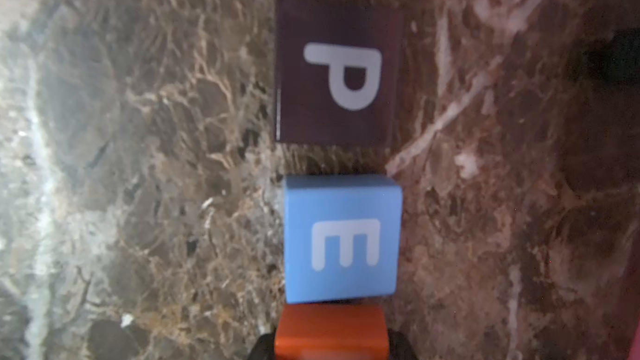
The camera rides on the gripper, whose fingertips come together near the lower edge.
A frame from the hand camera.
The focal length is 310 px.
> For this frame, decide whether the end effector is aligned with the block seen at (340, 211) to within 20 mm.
no
